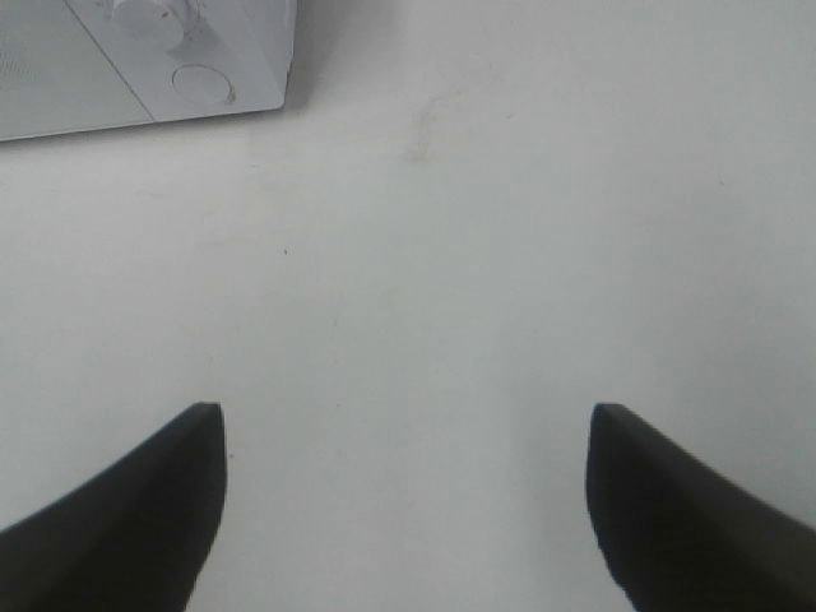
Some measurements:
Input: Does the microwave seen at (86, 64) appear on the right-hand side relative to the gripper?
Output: No.
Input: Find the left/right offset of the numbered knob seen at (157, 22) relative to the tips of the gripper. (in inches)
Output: From here, 5.1 in to the left.
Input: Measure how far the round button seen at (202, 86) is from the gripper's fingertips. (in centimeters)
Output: Around 35.6 cm, I'd say.
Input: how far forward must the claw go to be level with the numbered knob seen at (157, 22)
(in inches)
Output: 10.8 in ahead.
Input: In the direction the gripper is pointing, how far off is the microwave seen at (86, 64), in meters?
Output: About 0.319 m.
